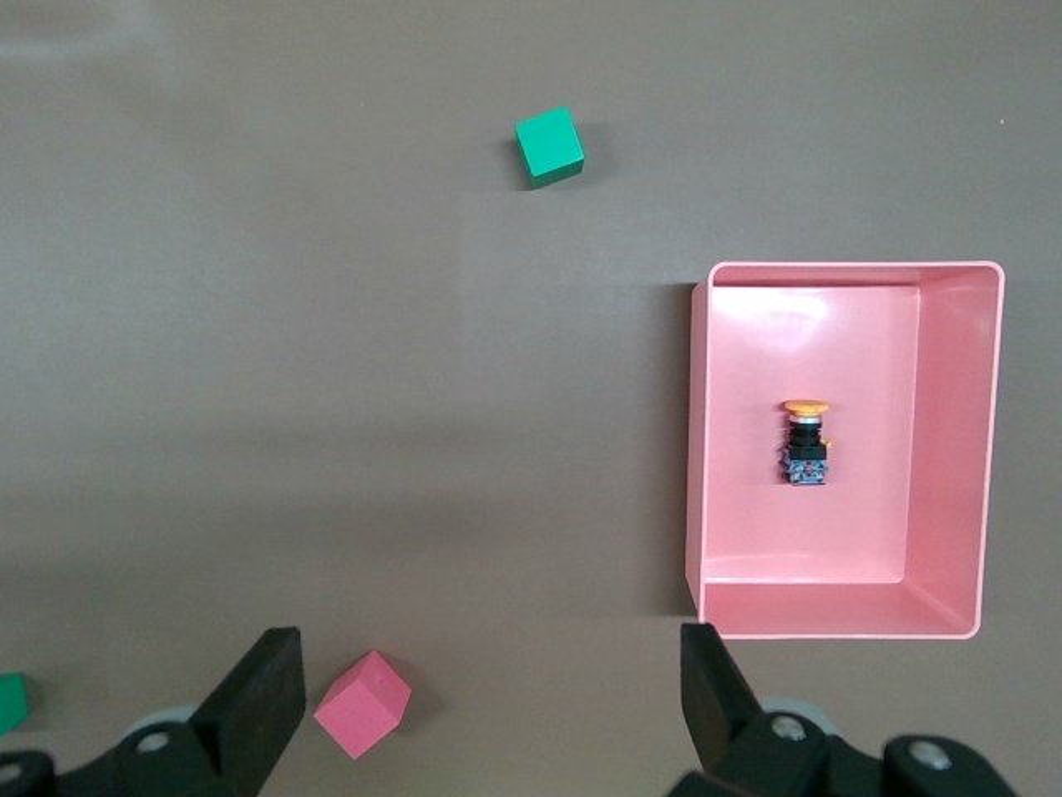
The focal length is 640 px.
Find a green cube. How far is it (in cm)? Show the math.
Position in the image: (548, 136)
Edges: (523, 155), (578, 137)
Size in pixels = √((578 − 523)² + (155 − 137)²) = 58 px
Actual size ≈ 5.1 cm
Depth = focal length × actual size / size in pixels = 640 × 5.1 / 58 = 56.3 cm
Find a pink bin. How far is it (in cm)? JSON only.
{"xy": [872, 552], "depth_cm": 64.8}
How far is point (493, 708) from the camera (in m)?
0.674
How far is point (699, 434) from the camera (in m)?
0.584
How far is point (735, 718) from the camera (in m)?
0.113
